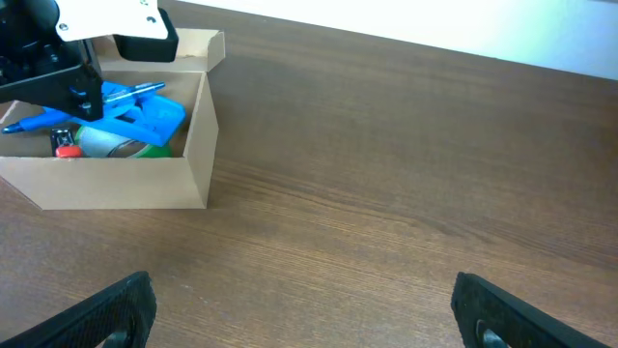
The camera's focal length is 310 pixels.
**Turning the camera which way, right or left, would fail to move the green tape roll near <101, 144> toward the centre of the frame?**
Right

**From the middle of the image, which direction, right or left, should a sideways sweep go so that it reaches the border having never met the box near <61, 183>?**
Right

**If you had to nudge the green tape roll near <101, 144> into the gripper's reach, which direction, left or right, in the camera frame would you nudge it?**
Right

